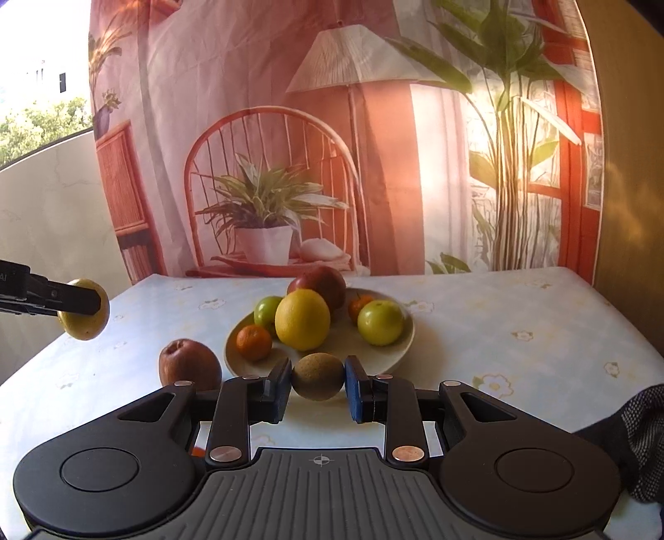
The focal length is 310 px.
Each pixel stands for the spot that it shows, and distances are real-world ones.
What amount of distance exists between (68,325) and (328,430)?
0.213 m

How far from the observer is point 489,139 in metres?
0.434

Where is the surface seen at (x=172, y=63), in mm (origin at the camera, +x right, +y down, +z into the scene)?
(-332, -513, 502)

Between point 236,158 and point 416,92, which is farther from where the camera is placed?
point 236,158

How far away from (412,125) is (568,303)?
1.238ft

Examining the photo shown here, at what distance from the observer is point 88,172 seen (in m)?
0.798

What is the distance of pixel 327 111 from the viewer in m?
0.488

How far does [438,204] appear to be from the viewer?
52.0cm

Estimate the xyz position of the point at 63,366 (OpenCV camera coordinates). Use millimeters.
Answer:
(-390, 116, 343)

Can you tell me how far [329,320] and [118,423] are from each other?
0.257 metres

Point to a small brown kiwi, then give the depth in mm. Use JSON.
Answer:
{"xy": [318, 375], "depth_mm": 126}

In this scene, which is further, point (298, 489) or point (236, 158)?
point (236, 158)

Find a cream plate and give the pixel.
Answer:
(398, 346)

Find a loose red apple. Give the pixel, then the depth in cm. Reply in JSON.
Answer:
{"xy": [189, 366], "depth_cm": 24.7}

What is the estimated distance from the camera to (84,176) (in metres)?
0.793

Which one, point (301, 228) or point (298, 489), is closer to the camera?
point (298, 489)

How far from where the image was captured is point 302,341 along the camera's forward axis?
0.969 feet

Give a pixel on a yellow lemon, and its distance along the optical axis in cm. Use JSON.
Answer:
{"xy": [302, 320], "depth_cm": 29.3}

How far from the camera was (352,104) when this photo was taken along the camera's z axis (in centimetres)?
47.2

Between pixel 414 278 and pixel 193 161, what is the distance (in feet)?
1.718

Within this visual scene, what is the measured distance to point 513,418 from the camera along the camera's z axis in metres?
0.064
